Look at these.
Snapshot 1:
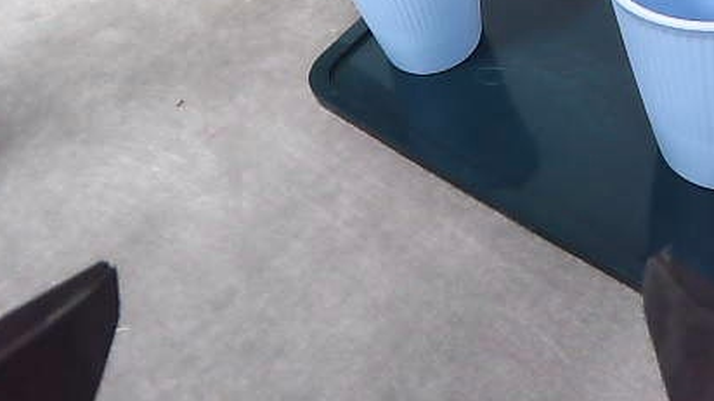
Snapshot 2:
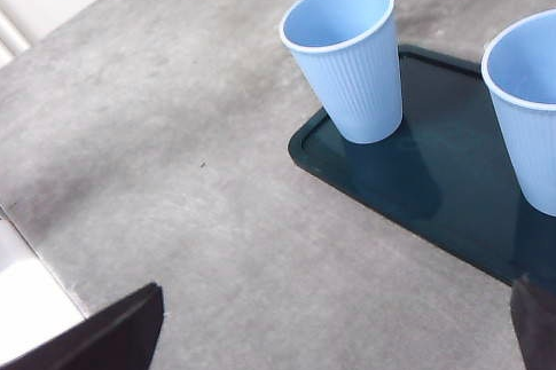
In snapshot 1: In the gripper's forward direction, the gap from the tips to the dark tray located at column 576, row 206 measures 20 cm.
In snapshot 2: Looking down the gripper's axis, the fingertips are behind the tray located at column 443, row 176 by 25 cm.
